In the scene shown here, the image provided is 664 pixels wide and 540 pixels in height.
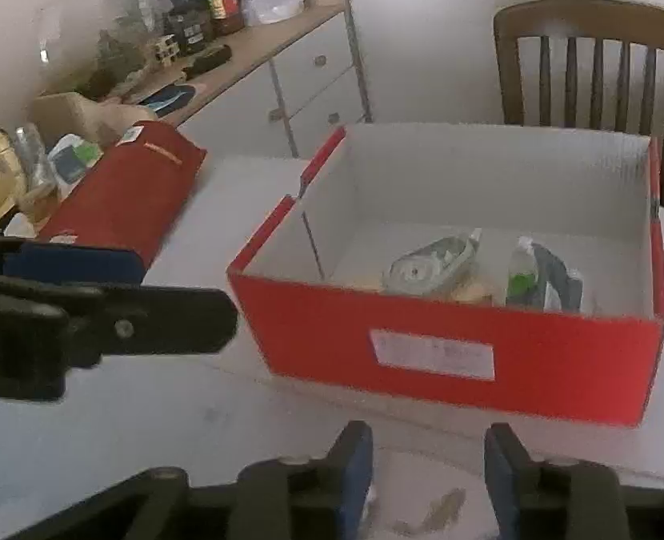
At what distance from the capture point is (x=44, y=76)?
91.5 centimetres

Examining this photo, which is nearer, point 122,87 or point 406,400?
point 406,400

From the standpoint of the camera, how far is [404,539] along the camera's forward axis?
1.096 feet

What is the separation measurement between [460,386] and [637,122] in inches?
36.17

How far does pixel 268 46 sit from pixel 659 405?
936 mm

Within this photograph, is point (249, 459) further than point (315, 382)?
No

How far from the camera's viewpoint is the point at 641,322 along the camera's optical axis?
0.922 ft

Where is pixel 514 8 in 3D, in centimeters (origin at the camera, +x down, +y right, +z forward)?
(-50.1, 33.0, 101.6)

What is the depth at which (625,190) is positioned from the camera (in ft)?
1.48

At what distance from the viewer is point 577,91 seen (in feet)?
3.58

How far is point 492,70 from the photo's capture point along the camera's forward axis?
3.858 ft

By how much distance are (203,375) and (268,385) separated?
0.208 feet

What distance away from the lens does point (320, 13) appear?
3.867ft

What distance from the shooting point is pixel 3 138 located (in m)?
0.75

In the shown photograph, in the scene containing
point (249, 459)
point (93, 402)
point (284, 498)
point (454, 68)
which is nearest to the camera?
point (284, 498)

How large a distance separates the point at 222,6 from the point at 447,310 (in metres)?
1.06

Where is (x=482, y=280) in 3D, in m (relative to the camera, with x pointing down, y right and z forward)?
(0.009, 0.125, 0.489)

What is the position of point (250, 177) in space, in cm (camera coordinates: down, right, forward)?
(-11.2, -10.1, 72.0)

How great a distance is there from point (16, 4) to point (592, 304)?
1033mm

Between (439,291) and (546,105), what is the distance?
85.7 centimetres

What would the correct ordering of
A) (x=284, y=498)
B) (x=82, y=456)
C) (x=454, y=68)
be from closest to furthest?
(x=284, y=498), (x=82, y=456), (x=454, y=68)

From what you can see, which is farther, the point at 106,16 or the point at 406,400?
the point at 106,16

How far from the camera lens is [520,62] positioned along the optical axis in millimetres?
1101
